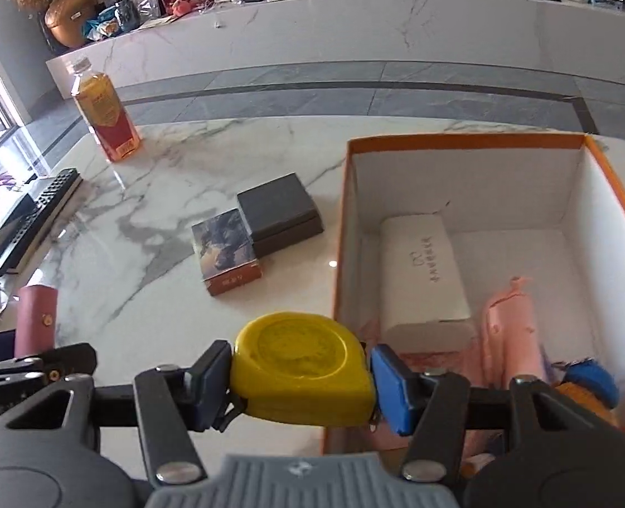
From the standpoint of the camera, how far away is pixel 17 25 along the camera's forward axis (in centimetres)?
179.1

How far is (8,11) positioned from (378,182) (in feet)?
8.873

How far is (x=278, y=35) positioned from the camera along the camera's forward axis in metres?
1.586

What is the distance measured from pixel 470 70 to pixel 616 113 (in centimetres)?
58.4

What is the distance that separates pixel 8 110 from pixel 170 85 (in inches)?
49.98

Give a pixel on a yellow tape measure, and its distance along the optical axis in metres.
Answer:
[302, 371], 0.124 metres

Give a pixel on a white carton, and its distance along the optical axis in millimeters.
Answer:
(425, 273), 288 millimeters

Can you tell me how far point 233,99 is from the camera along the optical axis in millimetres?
1563

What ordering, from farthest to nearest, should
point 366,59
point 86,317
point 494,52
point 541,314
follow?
point 366,59
point 494,52
point 86,317
point 541,314

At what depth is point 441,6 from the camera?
1.307 metres

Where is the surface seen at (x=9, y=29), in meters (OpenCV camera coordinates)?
(-1.821, -1.360, 1.748)

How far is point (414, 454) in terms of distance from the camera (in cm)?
6.2

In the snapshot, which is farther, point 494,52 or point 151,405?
point 494,52

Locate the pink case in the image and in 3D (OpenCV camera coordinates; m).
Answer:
(37,320), at (-0.131, 0.032, 0.166)

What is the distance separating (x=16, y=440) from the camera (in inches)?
2.13

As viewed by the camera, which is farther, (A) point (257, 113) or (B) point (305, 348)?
(A) point (257, 113)

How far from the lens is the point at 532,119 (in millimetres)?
1152

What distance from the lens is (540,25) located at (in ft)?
3.992

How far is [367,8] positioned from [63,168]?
1273 millimetres

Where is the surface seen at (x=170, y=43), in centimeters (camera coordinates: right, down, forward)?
(-67.0, -100.5, 173.3)
